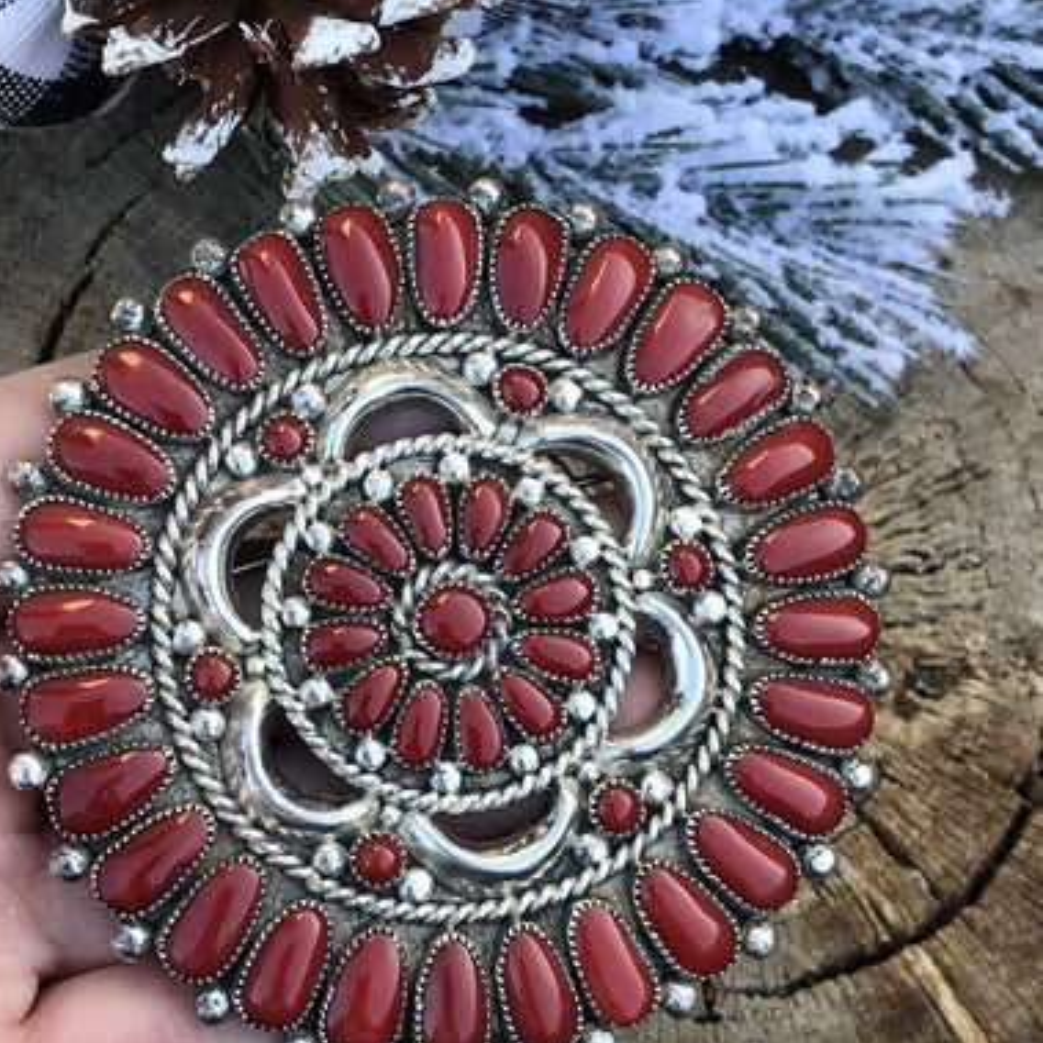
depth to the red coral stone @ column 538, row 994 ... 29.1 cm.
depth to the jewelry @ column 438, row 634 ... 29.1 cm.
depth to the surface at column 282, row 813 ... 29.1 cm.
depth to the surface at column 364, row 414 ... 29.7 cm.
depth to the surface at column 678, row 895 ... 29.4 cm.
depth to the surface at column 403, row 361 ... 29.7 cm.
